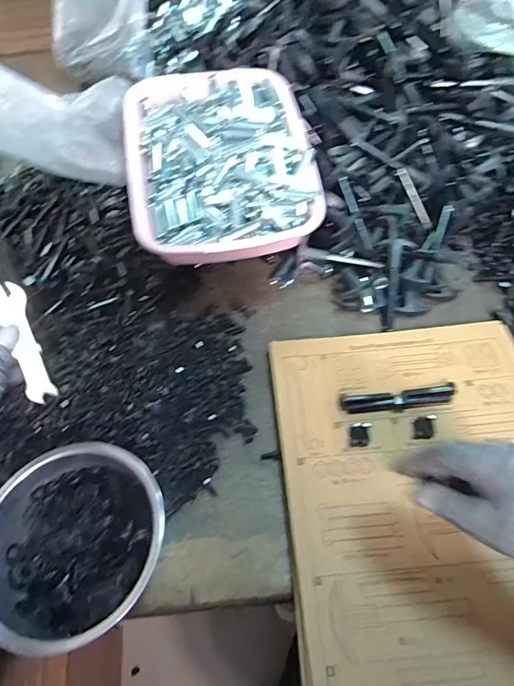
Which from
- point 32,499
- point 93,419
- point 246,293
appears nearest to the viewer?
point 32,499

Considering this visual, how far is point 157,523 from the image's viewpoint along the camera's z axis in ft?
1.34

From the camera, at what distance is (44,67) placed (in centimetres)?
110.2

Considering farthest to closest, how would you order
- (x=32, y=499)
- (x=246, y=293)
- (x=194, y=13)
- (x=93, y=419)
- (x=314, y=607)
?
(x=194, y=13)
(x=246, y=293)
(x=93, y=419)
(x=32, y=499)
(x=314, y=607)

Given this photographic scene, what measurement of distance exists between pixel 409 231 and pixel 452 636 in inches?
20.72

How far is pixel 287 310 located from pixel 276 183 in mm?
169

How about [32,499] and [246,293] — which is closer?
[32,499]

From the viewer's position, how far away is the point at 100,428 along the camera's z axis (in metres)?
0.51

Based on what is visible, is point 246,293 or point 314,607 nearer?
point 314,607

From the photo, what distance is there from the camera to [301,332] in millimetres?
602

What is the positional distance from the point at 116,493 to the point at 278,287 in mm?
358

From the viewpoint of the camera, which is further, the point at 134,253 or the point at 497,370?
the point at 134,253

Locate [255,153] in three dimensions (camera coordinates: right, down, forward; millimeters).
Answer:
(-1, -250, 584)

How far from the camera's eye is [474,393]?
1.714ft

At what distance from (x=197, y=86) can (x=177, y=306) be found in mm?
352

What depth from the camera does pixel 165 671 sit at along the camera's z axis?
1012 millimetres

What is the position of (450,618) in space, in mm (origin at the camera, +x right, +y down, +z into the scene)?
(175, 249, 401)

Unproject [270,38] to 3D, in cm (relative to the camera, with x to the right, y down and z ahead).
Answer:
(2.5, -56.7, 82.5)

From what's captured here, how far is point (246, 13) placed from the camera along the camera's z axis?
0.89 meters

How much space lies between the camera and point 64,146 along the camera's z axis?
0.55 m

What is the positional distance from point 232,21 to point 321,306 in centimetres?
67.3

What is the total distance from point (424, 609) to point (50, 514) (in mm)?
379

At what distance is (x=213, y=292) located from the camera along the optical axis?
636 mm
